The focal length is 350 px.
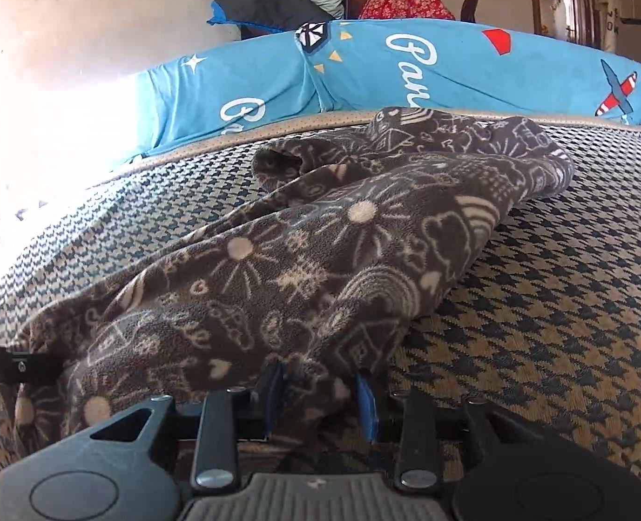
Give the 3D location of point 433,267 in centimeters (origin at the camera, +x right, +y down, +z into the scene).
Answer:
(5.8, 0.3, 17.2)

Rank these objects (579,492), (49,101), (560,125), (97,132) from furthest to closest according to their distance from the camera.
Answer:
(49,101), (97,132), (560,125), (579,492)

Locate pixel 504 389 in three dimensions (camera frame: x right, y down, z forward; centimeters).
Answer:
(9.5, 6.4, 15.0)

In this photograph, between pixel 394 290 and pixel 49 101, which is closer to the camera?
pixel 394 290

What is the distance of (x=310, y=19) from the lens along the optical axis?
112.5cm

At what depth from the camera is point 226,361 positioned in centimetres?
15.5

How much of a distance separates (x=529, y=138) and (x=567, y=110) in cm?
38.8

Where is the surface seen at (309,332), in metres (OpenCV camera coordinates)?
(-0.005, 0.034, 0.163)

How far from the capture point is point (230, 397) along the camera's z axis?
0.087 m

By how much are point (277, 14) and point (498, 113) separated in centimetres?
103.3

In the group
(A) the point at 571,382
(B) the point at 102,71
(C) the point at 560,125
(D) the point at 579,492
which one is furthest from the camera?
(B) the point at 102,71

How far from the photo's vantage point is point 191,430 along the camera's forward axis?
78 mm

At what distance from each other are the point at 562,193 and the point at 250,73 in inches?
18.93

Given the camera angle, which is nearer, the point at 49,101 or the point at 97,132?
the point at 97,132

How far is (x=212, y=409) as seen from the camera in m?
0.080

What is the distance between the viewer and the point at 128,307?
193 millimetres

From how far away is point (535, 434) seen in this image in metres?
0.061

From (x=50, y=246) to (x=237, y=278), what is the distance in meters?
0.372

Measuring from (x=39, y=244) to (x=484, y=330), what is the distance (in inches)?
21.60

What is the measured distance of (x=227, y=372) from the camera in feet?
0.495

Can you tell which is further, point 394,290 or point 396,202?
point 396,202

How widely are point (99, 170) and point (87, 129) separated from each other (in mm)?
92

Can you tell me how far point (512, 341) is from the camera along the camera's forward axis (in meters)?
0.172
